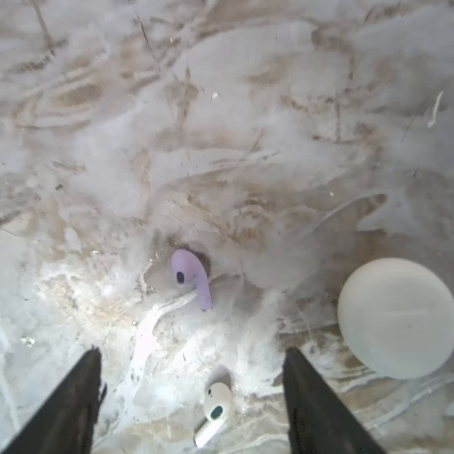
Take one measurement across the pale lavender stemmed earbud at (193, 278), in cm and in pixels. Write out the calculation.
Real size ≈ 3.4 cm
Edge pixels: (177, 249), (210, 309)
Size in the image = √((210 − 177)² + (309 − 249)²) = 68 px
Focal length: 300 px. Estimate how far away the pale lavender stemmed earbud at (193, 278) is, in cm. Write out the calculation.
Depth = focal length × real size ÷ size in the image = 300 × 3.4 ÷ 68 = 15.0 cm
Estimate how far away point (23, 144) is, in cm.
16.4
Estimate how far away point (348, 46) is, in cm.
15.3
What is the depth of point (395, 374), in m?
0.131
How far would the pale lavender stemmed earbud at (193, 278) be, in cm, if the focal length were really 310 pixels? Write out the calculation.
Depth = focal length × real size ÷ size in the image = 310 × 3.4 ÷ 68 = 15.5 cm
